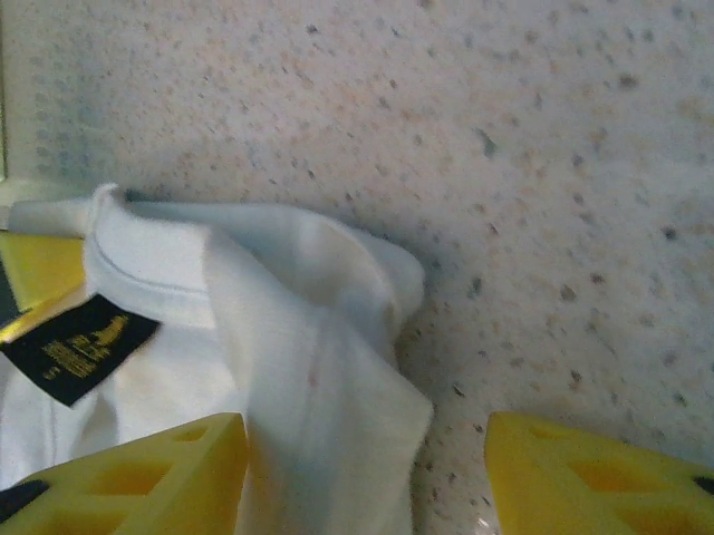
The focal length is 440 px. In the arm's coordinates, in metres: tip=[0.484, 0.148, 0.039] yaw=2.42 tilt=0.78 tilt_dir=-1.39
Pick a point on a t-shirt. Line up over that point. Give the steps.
T-shirt: pixel (314, 368)
Going straight down, the gripper lands at: (366, 433)
Offset right in the picture: about -0.010 m
Offset up in the picture: about 0.013 m
Picture right, in the arm's axes = (cos(yaw), sin(yaw)) = (cos(2.42), sin(2.42)) = (-0.751, 0.661)
Picture up, in the arm's axes = (-sin(yaw), cos(yaw)) = (-0.661, -0.751)
Move = offset right * picture right + offset up * picture up = -0.010 * (-0.751, 0.661) + 0.013 * (-0.661, -0.751) = (-0.001, -0.016) m
Goal = tip + move = (0.484, 0.148) + (-0.001, -0.016) = (0.483, 0.132) m
Length of the move = sqrt((-0.001)^2 + (-0.016)^2) = 0.016 m
Lined up to begin with (within 0.02 m)? 0.016 < 0.02, so yes
